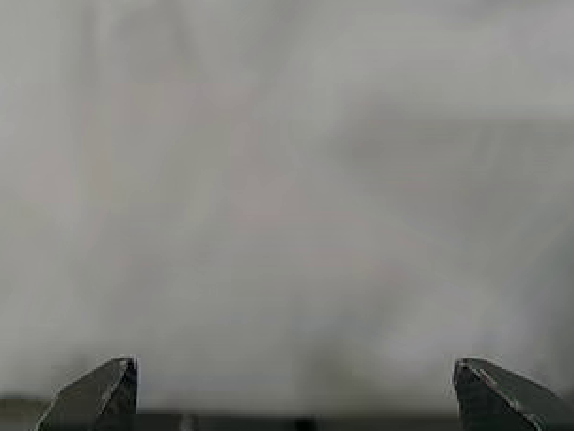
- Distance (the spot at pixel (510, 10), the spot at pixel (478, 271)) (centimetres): 6
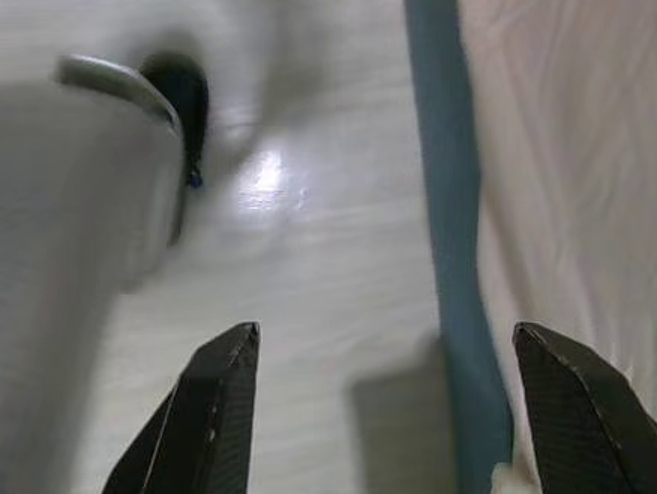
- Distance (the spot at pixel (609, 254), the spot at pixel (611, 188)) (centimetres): 4
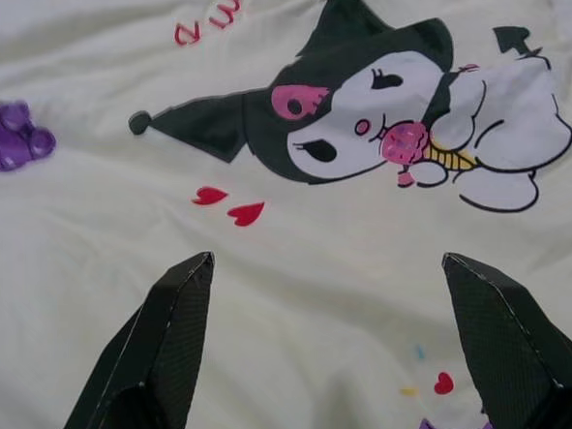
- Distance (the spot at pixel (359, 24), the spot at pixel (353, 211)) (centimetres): 16
